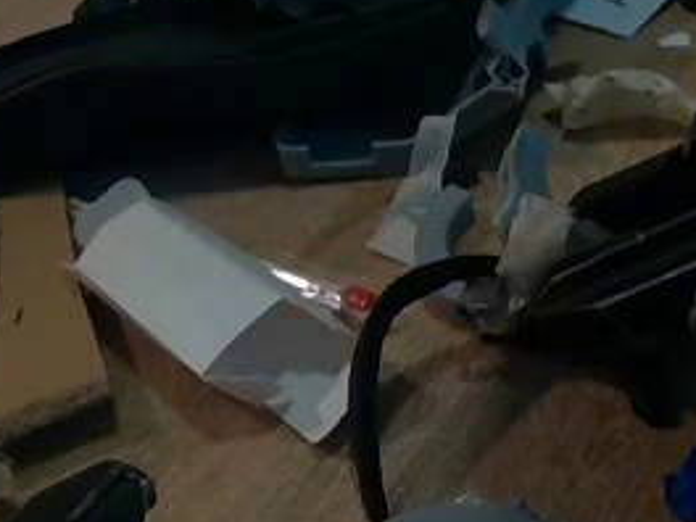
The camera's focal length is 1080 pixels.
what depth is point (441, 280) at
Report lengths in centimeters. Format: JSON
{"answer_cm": 27.8}
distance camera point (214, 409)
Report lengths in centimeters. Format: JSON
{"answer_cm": 30.0}
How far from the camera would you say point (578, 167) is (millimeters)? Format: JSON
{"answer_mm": 336}
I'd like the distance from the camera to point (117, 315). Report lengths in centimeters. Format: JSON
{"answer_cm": 34.2}
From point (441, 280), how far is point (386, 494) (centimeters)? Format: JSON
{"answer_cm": 5.6}
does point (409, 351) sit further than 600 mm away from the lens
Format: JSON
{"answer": false}
